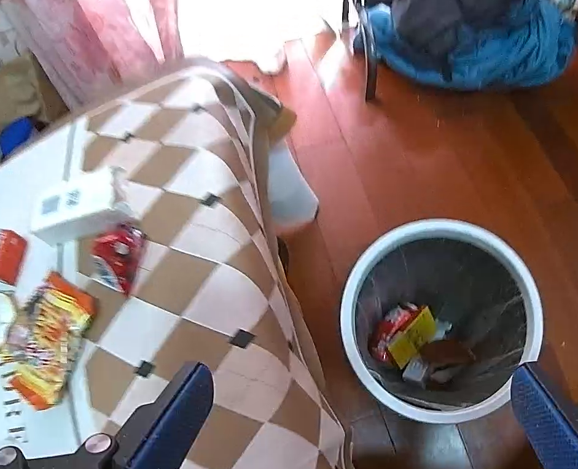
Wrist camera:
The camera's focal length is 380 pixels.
Question: Give a pixel on the floor, and its distance along the optical axis in millimetres.
Answer: [572, 184], 736 millimeters

Question: Find an orange crinkled snack bag. Give the pixel, then the depth in millimetres.
Answer: [44, 337], 276 millimeters

Question: Farther one, the flat white box or point [492, 24]?
Answer: I think point [492, 24].

Question: What's the z-distance of point [363, 225] from the camera? (Unit: millimetres)
Answer: Somewhere near 774 millimeters.

Question: I'd like to know the distance between the desk at [118, 255] and point [332, 457]. (Unit: millimetres)
Answer: Roughly 233 millimeters.

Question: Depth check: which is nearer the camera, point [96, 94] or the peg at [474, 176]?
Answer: The camera can't see the peg from here.

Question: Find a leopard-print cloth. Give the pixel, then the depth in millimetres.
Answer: I don't see any leopard-print cloth in this image.

